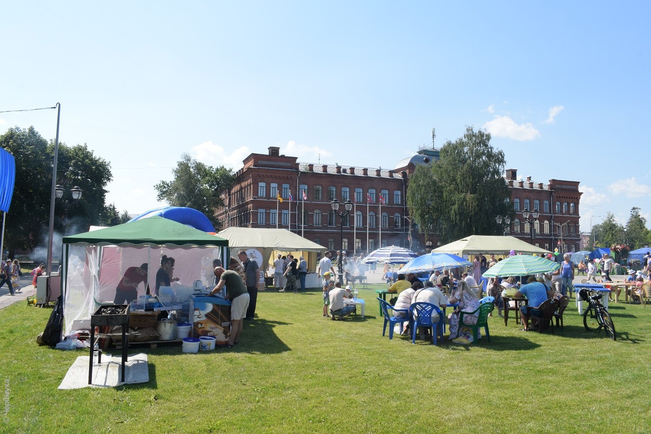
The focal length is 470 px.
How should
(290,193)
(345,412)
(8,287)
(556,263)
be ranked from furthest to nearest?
1. (290,193)
2. (8,287)
3. (556,263)
4. (345,412)

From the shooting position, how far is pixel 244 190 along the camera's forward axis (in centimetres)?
6256

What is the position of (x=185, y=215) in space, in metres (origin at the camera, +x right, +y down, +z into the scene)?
(-4.94, -0.07, 16.61)

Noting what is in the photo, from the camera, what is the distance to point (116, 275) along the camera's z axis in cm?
1214

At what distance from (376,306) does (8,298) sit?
44.8 ft

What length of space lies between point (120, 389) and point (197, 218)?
1117 cm

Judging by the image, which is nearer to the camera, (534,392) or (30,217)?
(534,392)

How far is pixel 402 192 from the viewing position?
219 ft

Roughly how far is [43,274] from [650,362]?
22939 millimetres

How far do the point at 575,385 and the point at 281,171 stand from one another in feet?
178

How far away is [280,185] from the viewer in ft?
196

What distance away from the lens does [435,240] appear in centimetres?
6444

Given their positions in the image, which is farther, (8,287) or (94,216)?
(94,216)

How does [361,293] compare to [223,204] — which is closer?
[361,293]

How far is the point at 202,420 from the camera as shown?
5250mm

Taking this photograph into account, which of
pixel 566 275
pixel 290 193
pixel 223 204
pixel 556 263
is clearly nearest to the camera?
pixel 556 263

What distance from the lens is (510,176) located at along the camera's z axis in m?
76.8

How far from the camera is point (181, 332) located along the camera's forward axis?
927cm

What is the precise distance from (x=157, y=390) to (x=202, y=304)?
314 centimetres

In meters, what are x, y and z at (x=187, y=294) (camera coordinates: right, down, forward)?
(-3.12, 1.75, 10.64)

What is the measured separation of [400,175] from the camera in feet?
220

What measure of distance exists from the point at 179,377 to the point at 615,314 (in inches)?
521

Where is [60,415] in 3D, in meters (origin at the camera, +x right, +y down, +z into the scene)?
(-2.98, 2.23, 5.30)
